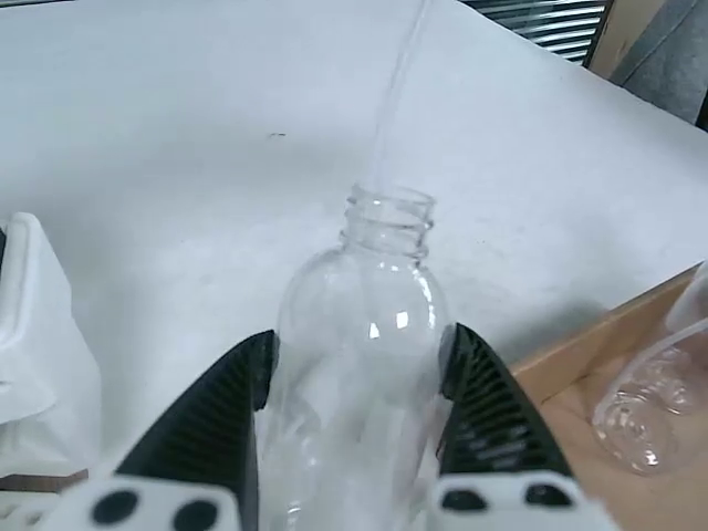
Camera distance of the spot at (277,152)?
Approx. 355 mm.
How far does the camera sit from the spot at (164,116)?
Approx. 369 mm.
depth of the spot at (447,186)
Approx. 350 mm.
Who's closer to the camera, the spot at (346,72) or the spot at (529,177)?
The spot at (529,177).
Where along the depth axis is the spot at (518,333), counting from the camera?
Approx. 266 mm.
